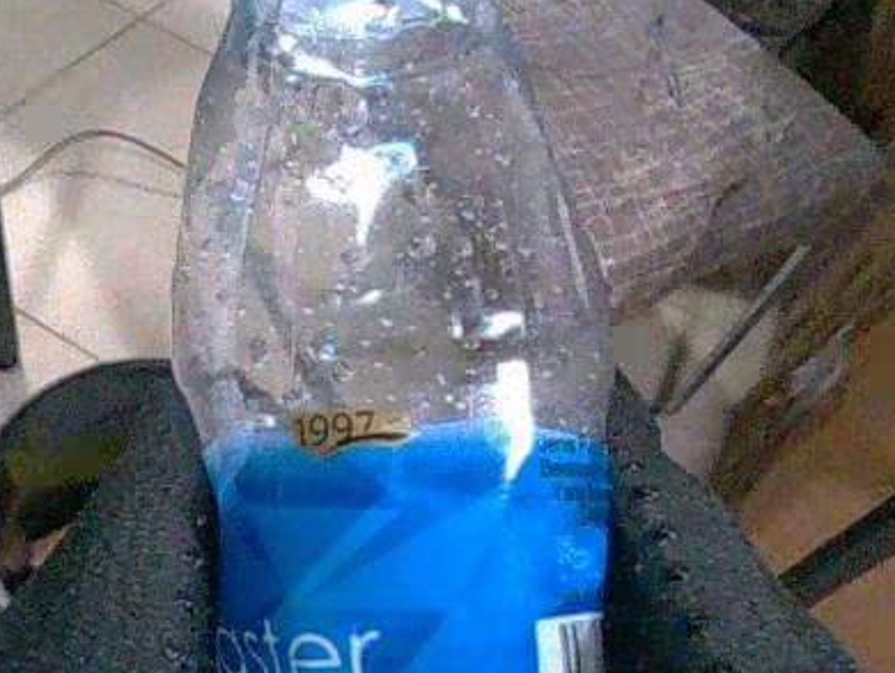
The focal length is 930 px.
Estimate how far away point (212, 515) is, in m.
0.075
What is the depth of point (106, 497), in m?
0.073
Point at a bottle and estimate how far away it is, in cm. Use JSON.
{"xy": [393, 327], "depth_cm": 7.3}
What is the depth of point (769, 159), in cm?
72.7
